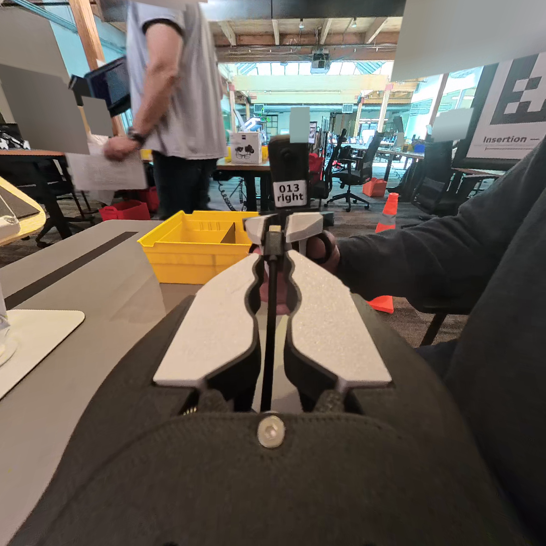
So how far away from us is the grey table at (88, 280) in this picture? ~50.4cm
Looking at this photo, is the person at (177, 88) or the yellow bin at (189, 254) farther from where the picture was taken? the person
Report the depth value at the surface at (358, 371). ~6.5cm
Of the surface at (379, 154) and the surface at (141, 504), which sits deeper in the scene? the surface at (379, 154)
